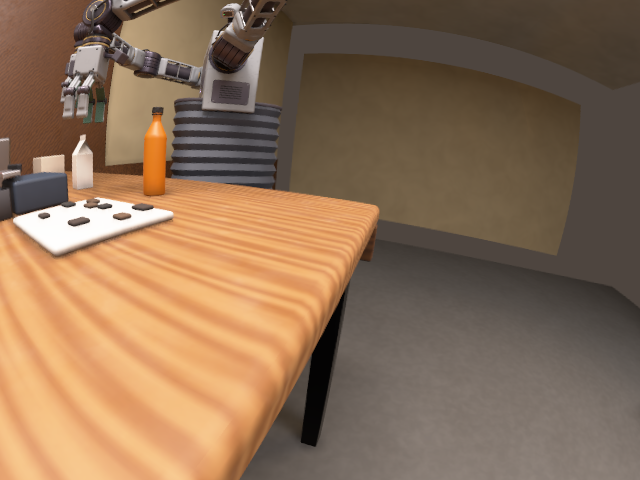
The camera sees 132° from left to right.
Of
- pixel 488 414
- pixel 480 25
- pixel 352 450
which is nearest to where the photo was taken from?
pixel 352 450

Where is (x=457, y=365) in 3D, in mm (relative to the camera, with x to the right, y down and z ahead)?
(746, 681, 1278)

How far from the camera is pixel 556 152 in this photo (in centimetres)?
340.9

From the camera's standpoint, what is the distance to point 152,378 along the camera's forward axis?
9.9cm

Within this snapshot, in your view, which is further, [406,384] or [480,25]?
[480,25]

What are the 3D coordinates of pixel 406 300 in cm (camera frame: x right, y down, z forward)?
(64.5, 45.1, 197.5)

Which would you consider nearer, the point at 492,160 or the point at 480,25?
the point at 480,25

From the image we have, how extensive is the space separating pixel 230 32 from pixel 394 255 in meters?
2.68

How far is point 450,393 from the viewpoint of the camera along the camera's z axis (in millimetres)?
1081

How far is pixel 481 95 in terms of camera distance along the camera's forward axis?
11.850ft

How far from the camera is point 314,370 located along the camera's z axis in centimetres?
69.5

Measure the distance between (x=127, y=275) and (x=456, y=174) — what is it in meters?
4.72

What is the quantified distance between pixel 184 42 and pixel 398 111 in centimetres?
350.0

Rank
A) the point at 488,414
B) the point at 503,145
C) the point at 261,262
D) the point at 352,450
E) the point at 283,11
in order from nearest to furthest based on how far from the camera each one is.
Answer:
the point at 261,262, the point at 352,450, the point at 488,414, the point at 283,11, the point at 503,145

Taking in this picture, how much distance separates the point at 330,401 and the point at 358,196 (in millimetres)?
3969

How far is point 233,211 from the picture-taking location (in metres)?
0.42

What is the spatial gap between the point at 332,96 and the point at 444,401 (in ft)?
15.16

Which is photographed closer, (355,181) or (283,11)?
(283,11)

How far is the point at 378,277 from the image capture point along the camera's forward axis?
2.34m

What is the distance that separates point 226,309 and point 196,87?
126.1cm

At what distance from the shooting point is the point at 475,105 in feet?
12.12

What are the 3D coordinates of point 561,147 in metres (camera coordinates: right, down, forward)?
(4.189, -1.605, 3.350)

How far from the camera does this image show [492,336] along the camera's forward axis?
153.8cm
